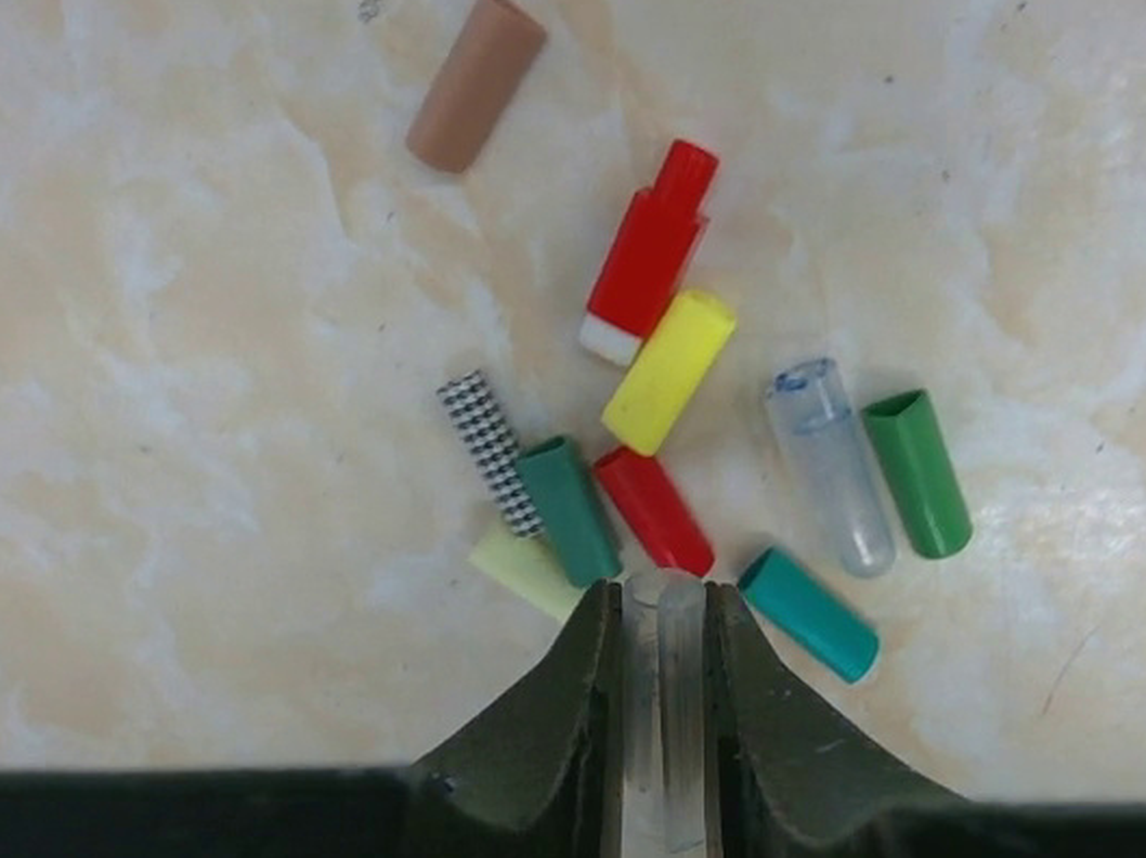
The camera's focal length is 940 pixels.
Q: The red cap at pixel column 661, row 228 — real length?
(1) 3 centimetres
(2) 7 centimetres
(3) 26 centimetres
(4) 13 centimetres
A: (1)
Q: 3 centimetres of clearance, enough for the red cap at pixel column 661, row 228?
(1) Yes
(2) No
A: (1)
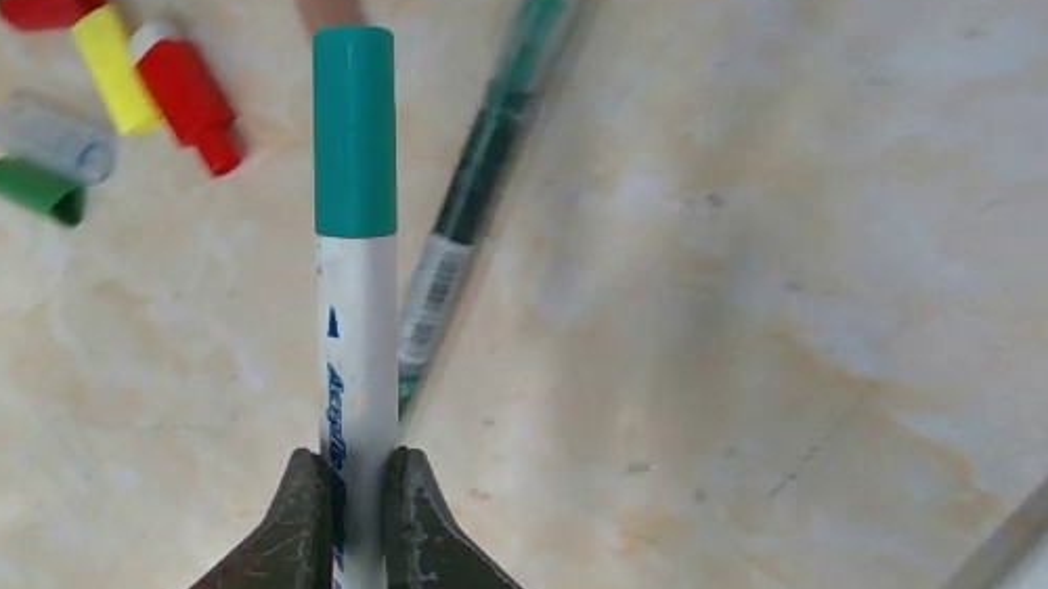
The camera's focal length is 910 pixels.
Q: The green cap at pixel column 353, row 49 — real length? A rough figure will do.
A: 3 centimetres.
